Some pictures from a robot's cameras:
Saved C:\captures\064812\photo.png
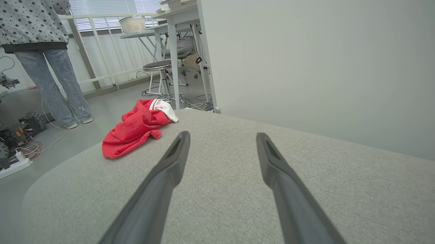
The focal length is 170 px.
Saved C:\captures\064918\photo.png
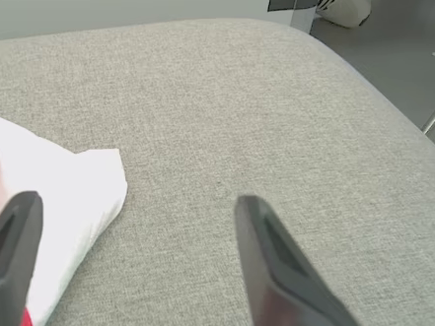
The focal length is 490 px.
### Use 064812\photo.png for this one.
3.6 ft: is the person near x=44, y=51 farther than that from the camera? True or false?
True.

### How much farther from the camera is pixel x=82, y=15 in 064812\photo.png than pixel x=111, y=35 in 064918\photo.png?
6.3 ft.

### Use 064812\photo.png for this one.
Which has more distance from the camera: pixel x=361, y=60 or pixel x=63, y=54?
Pixel x=63, y=54.

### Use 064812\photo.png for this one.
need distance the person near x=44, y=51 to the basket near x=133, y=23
About 3.0 ft.

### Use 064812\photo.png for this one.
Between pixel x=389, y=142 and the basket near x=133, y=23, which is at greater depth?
The basket near x=133, y=23.

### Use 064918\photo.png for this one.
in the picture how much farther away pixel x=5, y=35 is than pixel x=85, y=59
About 0.6 ft.

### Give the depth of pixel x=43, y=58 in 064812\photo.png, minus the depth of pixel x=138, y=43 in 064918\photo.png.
3.5 ft.

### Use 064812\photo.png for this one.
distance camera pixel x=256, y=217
About 0.7 ft.

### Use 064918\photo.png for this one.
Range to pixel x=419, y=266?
About 0.9 ft.

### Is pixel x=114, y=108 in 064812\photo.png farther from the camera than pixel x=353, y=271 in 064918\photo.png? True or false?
True.

